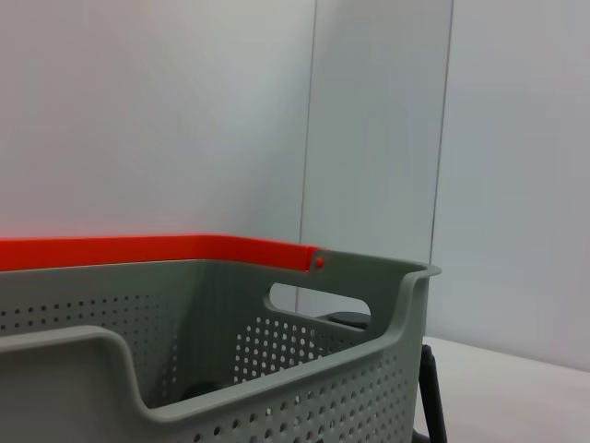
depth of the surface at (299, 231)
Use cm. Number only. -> 68.8
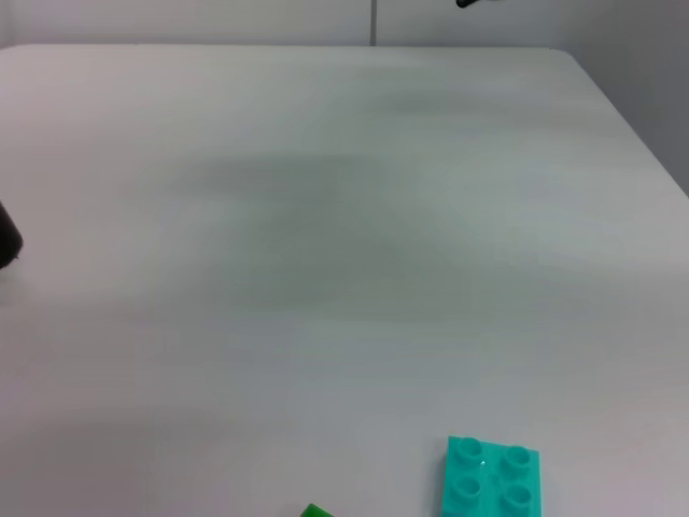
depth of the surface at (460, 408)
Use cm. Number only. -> 25.9
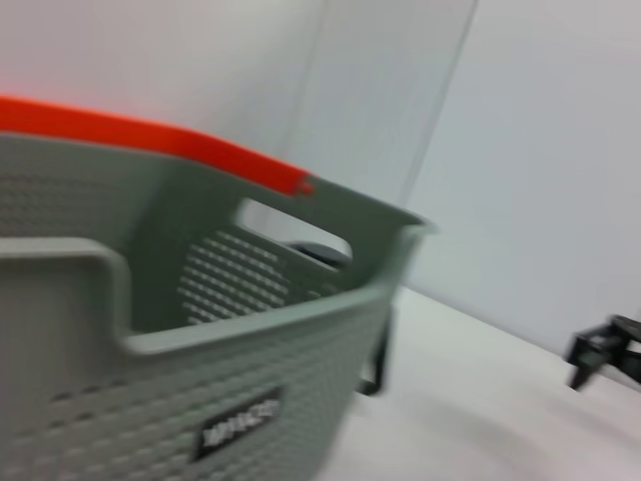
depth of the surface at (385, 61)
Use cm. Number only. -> 77.8
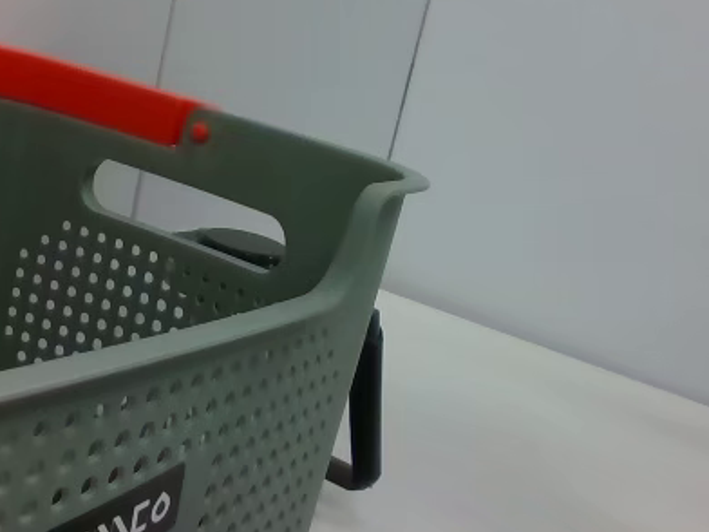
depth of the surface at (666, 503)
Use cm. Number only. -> 69.4
